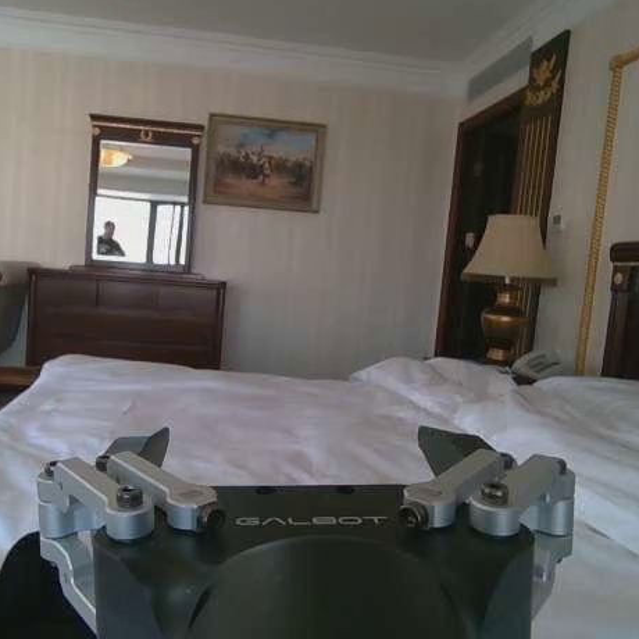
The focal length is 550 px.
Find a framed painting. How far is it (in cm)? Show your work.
Location: (264, 163)
Edge pixels: (207, 158), (320, 168)
Size in the image = sqrt((320 - 207)**2 + (168 - 158)**2) = 113 px
True size ~ 78.4 cm
Depth = focal length * true size / size in the image = 550 * 78.4 / 113 = 381.6 cm
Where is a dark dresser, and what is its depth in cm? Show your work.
Location: (138, 316)
Edge pixels: (29, 315), (223, 319)
Size in the image = sqrt((223 - 29)**2 + (319 - 315)**2) = 194 px
True size ~ 114.8 cm
Depth = focal length * true size / size in the image = 550 * 114.8 / 194 = 325.5 cm
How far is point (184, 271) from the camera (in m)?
3.72
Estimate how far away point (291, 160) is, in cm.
377.4
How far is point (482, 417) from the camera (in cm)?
126.7
